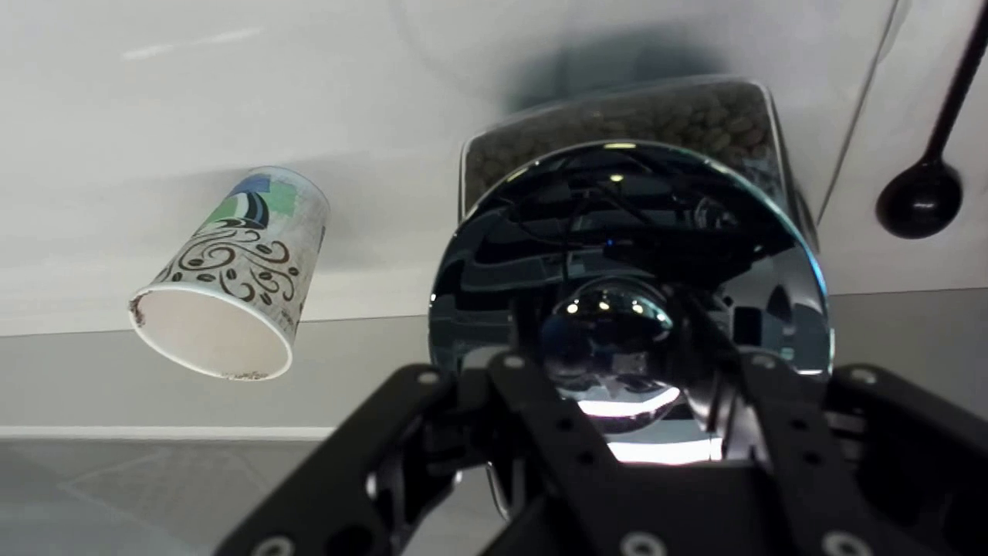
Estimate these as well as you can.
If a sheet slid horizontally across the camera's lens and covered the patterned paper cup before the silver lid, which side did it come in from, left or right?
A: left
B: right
A: left
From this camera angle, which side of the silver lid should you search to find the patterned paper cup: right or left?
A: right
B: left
B: left
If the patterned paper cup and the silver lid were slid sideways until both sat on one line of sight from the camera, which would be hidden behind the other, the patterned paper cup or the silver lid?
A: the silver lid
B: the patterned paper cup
B: the patterned paper cup
